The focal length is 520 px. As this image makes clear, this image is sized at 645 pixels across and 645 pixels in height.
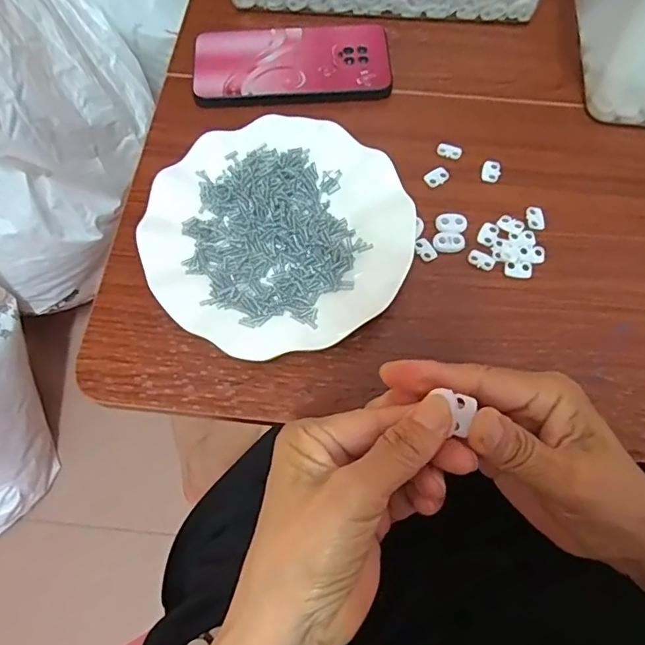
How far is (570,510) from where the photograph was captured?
224 millimetres

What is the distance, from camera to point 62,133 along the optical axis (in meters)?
0.639

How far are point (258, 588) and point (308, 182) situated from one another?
28.1 cm

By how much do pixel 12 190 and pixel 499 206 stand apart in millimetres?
597

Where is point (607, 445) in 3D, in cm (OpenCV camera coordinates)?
(13.1, 5.7, 23.8)

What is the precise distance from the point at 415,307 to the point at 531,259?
0.091m

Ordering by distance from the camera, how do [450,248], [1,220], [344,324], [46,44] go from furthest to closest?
[1,220] → [46,44] → [450,248] → [344,324]

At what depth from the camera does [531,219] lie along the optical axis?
0.382 m

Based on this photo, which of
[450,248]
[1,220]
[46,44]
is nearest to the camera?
[450,248]

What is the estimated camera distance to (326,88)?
1.403 ft

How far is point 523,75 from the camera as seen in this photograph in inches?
17.33

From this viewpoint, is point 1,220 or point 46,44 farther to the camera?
point 1,220

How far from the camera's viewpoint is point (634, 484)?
23.9 cm

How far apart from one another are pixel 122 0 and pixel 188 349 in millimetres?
654

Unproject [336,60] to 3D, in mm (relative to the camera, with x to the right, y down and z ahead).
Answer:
(11, -219, 433)

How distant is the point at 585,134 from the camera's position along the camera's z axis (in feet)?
1.361

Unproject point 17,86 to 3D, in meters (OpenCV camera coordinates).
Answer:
(-0.334, -0.258, 0.567)

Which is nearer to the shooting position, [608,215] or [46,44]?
[608,215]

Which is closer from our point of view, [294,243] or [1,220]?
[294,243]

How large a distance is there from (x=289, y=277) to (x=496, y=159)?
19.0cm

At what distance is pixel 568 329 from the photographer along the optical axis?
34.9 centimetres

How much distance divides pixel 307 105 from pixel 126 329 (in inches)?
9.15

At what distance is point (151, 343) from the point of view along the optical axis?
35.2 cm
